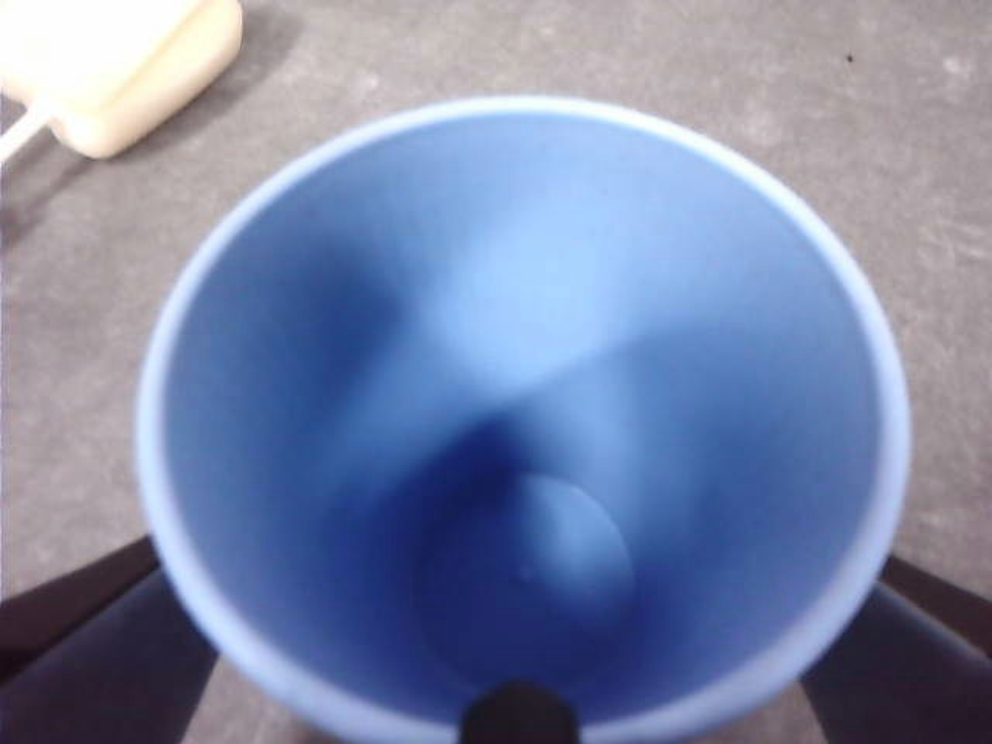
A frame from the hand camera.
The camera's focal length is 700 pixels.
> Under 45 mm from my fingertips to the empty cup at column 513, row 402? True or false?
true
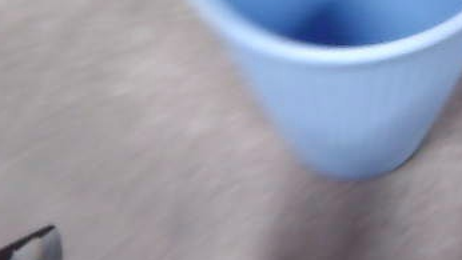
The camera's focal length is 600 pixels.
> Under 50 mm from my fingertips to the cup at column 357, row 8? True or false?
false
